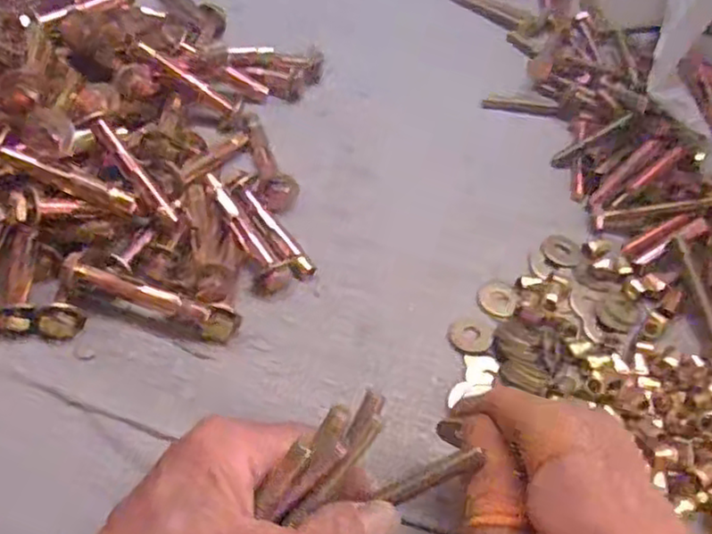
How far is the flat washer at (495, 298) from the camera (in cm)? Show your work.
Edge pixels: (476, 299), (518, 299)
Actual size ≈ 2.1 cm
Size in pixels = 518 - 476 = 42 px
Focal length ≈ 680 px
Distance = focal length * actual size / size in pixels = 680 * 2.1 / 42 = 34.0 cm
